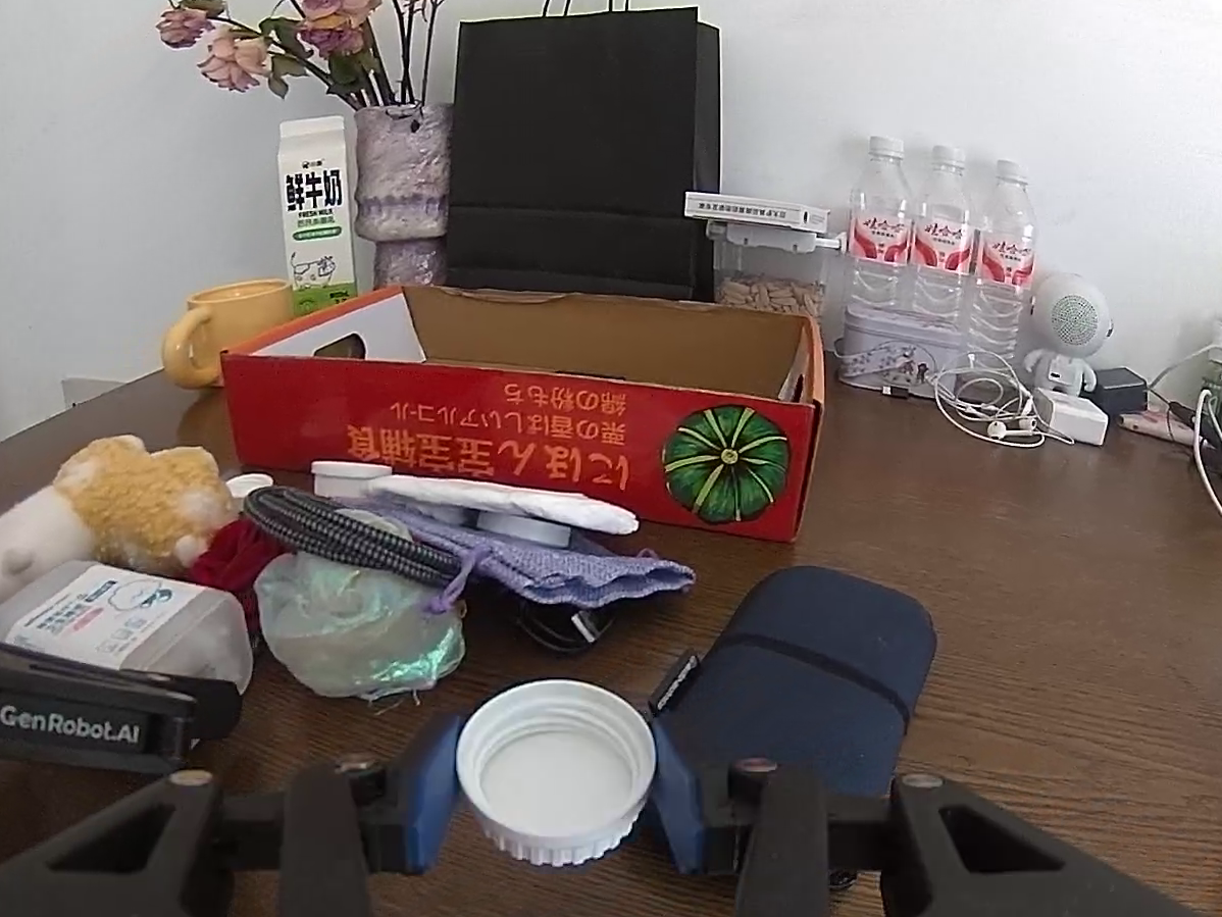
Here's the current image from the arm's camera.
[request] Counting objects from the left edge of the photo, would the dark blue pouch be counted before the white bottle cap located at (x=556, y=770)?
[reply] no
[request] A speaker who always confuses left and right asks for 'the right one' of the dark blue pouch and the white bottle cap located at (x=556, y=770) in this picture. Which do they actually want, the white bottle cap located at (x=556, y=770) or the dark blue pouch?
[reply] the white bottle cap
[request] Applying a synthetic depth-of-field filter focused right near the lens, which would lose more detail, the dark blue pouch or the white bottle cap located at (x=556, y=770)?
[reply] the dark blue pouch
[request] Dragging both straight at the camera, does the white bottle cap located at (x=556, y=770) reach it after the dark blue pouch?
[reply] no
